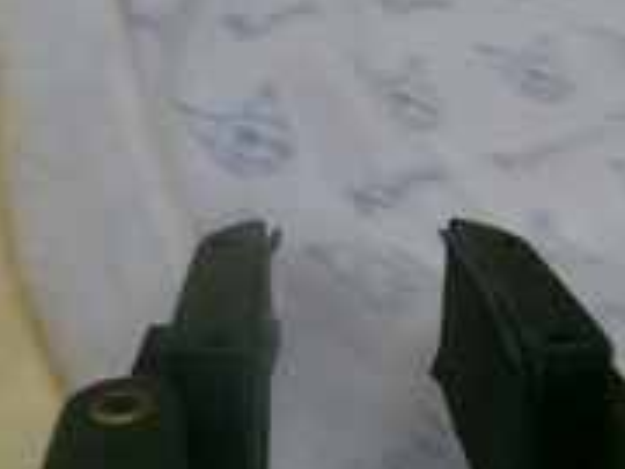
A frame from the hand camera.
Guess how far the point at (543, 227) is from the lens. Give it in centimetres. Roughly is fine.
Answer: 21
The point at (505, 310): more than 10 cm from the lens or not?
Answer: no
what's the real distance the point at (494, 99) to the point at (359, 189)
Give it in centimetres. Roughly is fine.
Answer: 7
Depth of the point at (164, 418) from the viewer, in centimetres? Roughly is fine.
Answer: 7
